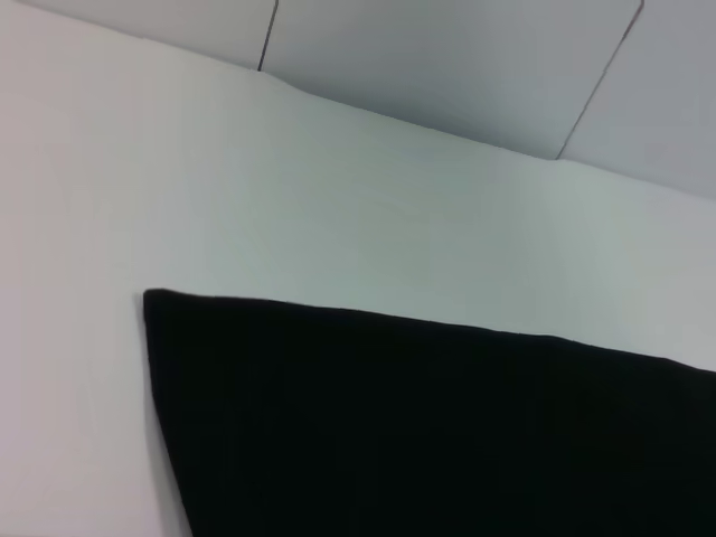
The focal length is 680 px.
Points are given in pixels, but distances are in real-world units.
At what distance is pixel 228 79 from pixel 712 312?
0.524 metres

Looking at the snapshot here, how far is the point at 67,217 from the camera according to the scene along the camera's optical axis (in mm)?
433

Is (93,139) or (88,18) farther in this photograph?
(88,18)

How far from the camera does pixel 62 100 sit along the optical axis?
55.6cm

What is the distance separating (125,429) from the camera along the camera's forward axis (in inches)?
12.50

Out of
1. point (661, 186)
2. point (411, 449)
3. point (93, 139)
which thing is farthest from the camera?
point (661, 186)

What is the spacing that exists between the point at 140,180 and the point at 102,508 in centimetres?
27.5

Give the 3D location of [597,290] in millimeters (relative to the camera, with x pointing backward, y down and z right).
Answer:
(-597, 15, 215)

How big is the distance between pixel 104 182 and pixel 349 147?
0.266 m

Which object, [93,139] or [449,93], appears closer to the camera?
[93,139]

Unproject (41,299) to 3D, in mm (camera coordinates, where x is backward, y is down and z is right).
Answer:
(-368, 14, -165)

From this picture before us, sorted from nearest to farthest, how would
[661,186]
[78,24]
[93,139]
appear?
1. [93,139]
2. [78,24]
3. [661,186]

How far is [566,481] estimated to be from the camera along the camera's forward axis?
38.4 centimetres

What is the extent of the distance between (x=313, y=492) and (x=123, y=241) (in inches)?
8.22

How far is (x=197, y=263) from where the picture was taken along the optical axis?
438 millimetres

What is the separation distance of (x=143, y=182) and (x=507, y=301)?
28.6 centimetres

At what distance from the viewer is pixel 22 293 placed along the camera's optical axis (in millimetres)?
367

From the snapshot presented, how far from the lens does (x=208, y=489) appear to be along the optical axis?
0.303 m

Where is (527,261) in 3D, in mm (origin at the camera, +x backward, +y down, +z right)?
(-598, -10, 155)

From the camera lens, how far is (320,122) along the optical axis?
2.294 feet

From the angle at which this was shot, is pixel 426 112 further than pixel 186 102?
Yes

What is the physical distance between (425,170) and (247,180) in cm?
21.3

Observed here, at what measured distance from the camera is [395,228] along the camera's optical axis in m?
0.566
